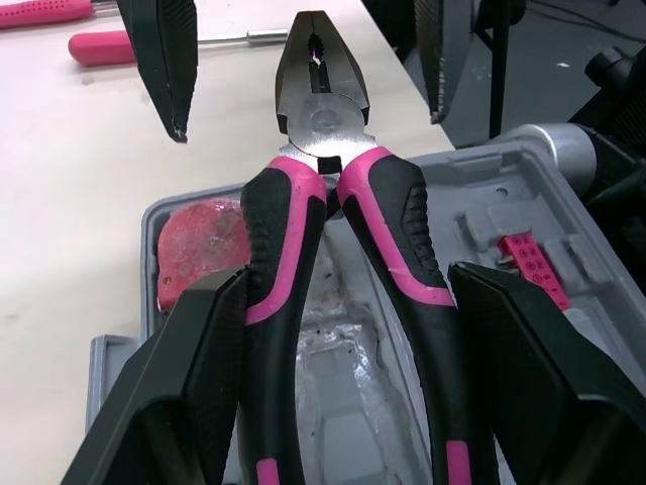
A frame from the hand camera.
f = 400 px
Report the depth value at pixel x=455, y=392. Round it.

~8 centimeters

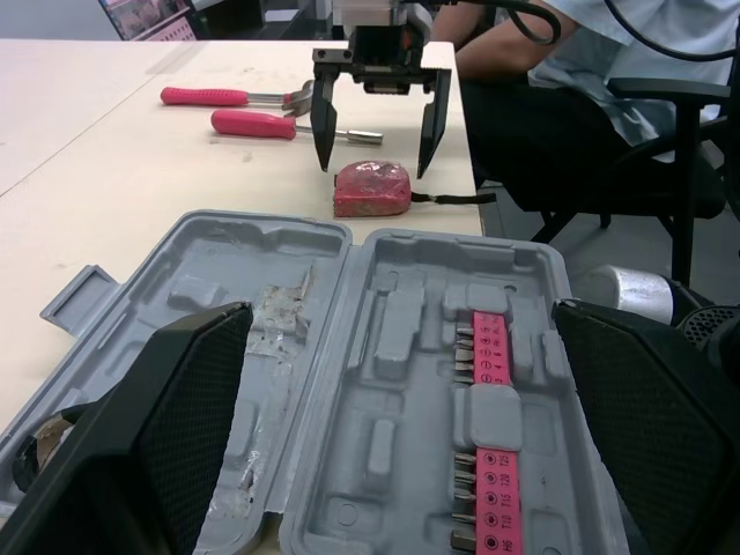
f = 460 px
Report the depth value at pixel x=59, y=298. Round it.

~23 centimeters

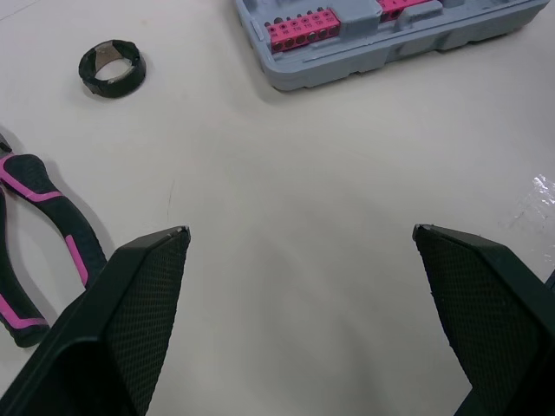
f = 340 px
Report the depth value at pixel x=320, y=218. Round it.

~17 centimeters

